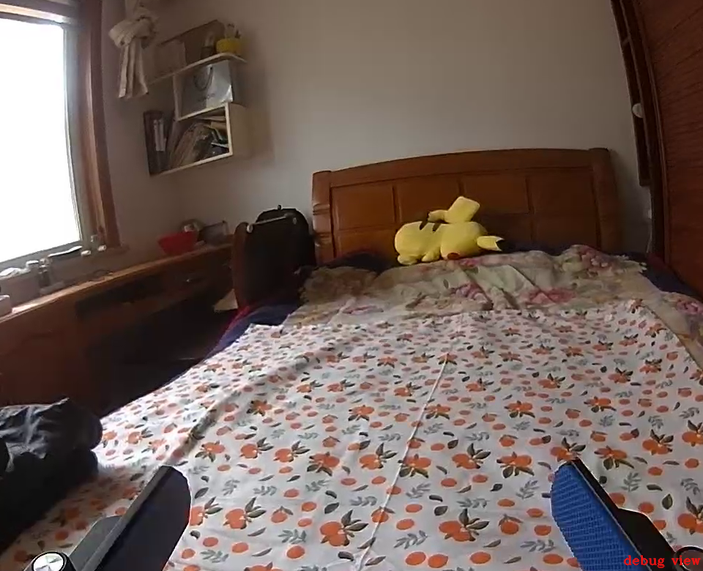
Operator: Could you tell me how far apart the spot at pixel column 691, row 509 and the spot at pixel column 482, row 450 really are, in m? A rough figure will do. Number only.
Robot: 0.3
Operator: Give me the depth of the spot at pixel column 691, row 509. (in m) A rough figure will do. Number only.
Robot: 0.3
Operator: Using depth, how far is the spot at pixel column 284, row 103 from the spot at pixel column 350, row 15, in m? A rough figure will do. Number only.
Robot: 0.6
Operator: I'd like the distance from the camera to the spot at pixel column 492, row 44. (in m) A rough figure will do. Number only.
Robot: 1.9
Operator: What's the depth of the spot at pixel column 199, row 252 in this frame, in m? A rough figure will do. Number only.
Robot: 2.1
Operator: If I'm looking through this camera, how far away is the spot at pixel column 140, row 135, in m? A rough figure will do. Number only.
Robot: 2.2
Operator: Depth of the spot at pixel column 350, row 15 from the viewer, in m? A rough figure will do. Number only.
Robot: 2.1
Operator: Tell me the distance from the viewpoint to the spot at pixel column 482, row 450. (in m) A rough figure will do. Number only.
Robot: 0.6
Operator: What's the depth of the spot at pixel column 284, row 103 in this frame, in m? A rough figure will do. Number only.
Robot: 2.3
